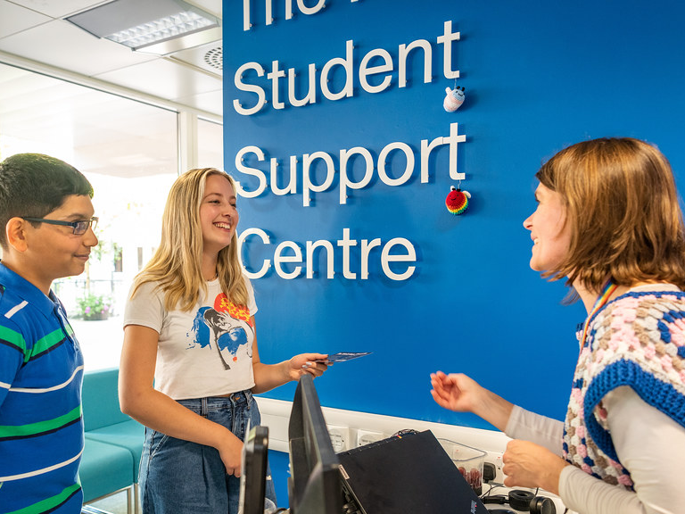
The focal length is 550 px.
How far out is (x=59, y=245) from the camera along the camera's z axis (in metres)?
1.31

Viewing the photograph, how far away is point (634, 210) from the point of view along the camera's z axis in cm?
103

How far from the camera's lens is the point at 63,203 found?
132cm

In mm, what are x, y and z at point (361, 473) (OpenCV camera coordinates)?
(39, 453, 1153)

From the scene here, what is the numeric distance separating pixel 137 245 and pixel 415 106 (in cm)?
356

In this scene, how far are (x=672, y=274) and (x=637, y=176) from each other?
0.19 metres

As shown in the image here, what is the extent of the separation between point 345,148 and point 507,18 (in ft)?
2.41

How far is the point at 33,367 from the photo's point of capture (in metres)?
1.17

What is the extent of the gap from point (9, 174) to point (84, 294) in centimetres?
349

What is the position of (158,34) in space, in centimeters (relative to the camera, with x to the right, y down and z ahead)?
(-113, -137, 331)

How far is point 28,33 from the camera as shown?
3247 millimetres

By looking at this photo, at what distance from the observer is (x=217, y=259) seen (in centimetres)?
192

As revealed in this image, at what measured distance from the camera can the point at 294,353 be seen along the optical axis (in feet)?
7.68

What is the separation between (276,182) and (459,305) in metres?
0.92

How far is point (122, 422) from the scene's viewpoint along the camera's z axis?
4057 millimetres

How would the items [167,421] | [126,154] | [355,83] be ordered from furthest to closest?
[126,154] → [355,83] → [167,421]

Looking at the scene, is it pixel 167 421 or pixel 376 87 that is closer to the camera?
pixel 167 421

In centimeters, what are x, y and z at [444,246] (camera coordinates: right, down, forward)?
(37, -4, 204)

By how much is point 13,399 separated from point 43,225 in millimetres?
410

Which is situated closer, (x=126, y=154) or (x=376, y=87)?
(x=376, y=87)

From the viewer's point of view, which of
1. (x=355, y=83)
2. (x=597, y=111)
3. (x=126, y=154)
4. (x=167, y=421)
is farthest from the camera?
(x=126, y=154)

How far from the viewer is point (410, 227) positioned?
2.09m

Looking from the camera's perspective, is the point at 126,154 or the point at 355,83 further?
the point at 126,154
